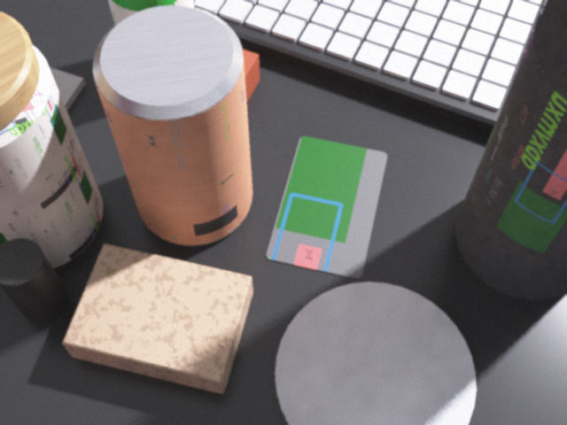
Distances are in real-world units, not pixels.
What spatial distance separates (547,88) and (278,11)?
0.242 m

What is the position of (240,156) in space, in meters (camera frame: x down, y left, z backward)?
(-0.028, 0.021, -0.364)

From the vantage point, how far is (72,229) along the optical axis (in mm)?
382

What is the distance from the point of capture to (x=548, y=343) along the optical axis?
383mm

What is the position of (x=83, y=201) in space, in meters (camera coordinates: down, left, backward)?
(-0.006, 0.103, -0.381)

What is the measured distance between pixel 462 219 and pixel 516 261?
0.144ft

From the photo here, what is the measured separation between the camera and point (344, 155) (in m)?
0.441

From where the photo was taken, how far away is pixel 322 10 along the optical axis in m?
0.479

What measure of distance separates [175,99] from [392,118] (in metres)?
0.186

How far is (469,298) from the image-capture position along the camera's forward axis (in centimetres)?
39.5

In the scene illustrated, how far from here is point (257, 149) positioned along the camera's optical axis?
44.4cm

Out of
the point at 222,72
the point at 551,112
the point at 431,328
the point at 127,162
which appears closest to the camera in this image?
the point at 551,112

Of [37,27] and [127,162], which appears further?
[37,27]

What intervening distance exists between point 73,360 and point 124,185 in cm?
10.7

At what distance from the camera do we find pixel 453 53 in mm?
461

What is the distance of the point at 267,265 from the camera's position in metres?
0.405

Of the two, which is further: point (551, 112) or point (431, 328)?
point (431, 328)
